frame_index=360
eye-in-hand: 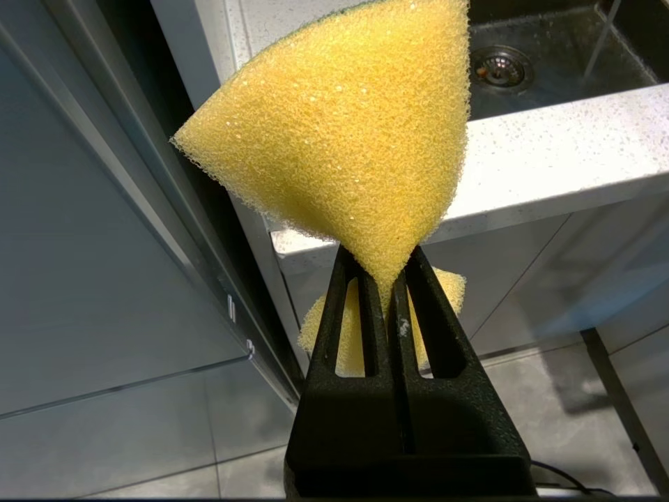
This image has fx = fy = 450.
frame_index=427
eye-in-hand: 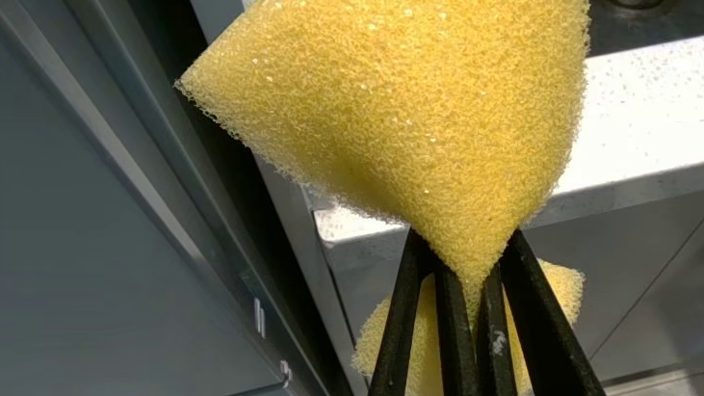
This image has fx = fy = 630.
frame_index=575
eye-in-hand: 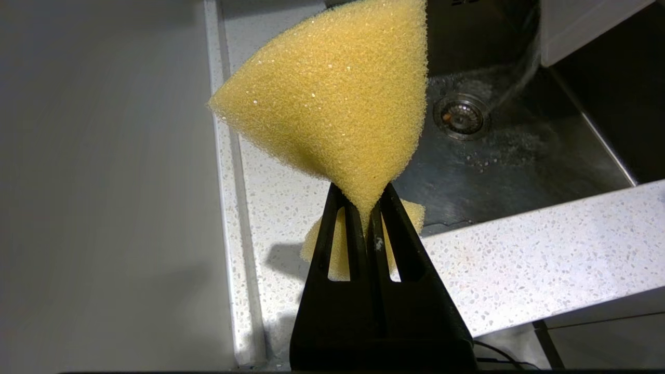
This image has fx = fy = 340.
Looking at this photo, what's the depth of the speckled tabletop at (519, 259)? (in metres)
0.328m

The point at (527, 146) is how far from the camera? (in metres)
0.649m

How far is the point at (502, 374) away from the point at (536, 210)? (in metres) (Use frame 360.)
0.738m

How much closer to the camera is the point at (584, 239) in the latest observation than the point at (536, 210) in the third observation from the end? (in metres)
0.069m

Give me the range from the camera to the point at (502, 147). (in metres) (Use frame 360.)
0.416m

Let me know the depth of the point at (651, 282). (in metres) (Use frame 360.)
0.748m

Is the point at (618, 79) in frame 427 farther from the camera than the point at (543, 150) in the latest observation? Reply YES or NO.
NO

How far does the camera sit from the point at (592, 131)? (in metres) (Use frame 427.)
0.394m

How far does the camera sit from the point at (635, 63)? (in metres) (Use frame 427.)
0.419m

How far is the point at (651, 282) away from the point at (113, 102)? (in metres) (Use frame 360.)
0.848m

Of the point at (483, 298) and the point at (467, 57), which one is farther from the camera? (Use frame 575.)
the point at (467, 57)

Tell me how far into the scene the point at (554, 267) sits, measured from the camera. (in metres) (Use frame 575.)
0.323m

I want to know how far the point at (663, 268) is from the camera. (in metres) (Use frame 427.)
0.562m

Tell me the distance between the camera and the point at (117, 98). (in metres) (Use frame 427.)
0.223m

